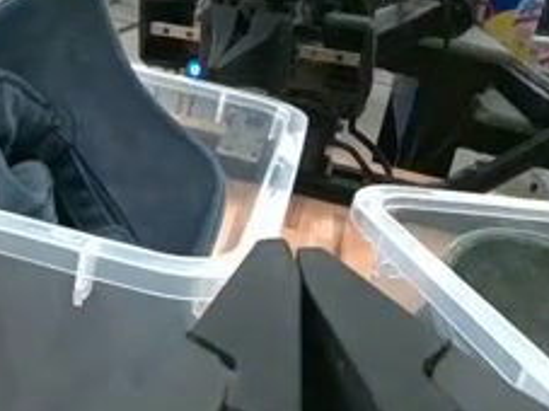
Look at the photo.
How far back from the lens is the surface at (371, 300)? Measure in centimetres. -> 8.8 cm
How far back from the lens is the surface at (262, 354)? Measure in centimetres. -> 7.4 cm
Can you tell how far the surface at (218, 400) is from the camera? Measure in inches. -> 2.6 in
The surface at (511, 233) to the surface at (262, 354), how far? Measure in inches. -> 12.1 in
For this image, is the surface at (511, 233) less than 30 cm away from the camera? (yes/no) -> no
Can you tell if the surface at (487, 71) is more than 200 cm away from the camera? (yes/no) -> no
